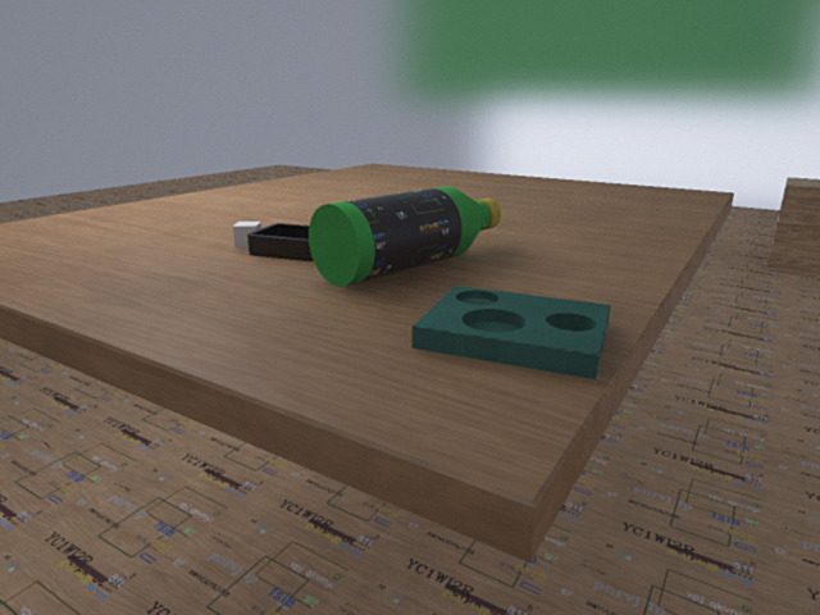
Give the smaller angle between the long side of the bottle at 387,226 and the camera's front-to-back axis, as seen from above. about 46 degrees
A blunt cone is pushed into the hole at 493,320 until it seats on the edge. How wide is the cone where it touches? about 3.9 centimeters
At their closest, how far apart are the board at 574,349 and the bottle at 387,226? about 6.4 centimeters
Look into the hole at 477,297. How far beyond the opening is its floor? about 0.6 centimeters
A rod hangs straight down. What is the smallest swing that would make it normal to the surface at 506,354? about 90 degrees
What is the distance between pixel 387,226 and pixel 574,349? about 19.2 centimeters
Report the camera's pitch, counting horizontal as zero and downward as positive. about 20 degrees
